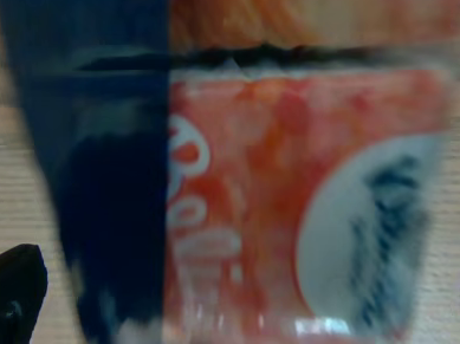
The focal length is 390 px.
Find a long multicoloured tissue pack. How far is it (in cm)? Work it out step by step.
Position in the image: (238, 138)
Endpoints: (30, 131), (445, 131)
Size in pixels = 445 - 30 = 415 px
Physical size ≈ 13.3 cm
Depth = focal length * physical size / size in pixels = 390 * 13.3 / 415 = 12.5 cm
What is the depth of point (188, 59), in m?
0.115
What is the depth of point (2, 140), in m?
0.125
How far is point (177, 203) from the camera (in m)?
0.129
